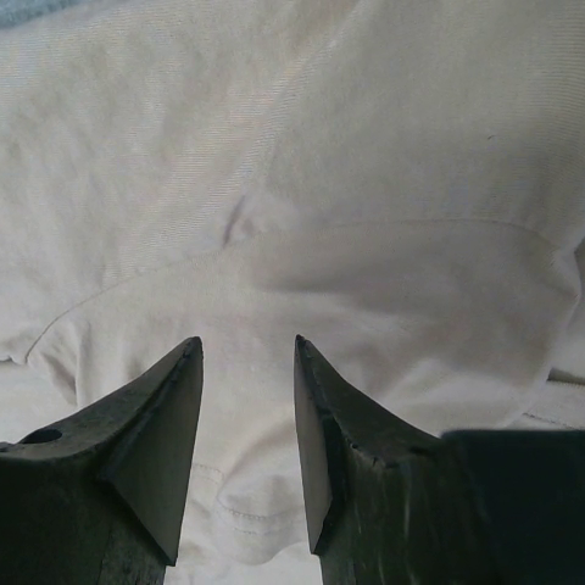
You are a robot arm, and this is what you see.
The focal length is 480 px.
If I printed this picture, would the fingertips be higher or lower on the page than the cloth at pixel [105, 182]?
Lower.
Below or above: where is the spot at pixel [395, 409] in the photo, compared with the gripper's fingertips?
Below.
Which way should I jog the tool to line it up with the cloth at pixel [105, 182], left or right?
Left.
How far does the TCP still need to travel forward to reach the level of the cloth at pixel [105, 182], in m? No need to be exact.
0.06 m.
